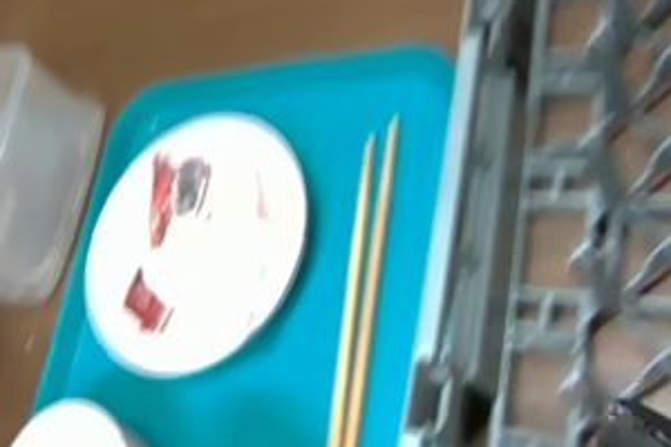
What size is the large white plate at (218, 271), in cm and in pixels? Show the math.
True size ≈ 19.1 cm
Edges: (127, 367), (265, 126)
Size in pixels = √((265 − 127)² + (367 − 126)²) = 278 px
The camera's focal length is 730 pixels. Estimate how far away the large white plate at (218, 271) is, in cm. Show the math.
Distance from the camera = focal length × true size ÷ size in pixels = 730 × 19.1 ÷ 278 = 50.2 cm
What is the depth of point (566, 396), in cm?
35.2
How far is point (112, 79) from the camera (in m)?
0.672
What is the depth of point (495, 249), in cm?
36.2
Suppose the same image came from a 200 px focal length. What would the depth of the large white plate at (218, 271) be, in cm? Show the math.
Distance from the camera = focal length × true size ÷ size in pixels = 200 × 19.1 ÷ 278 = 13.7 cm
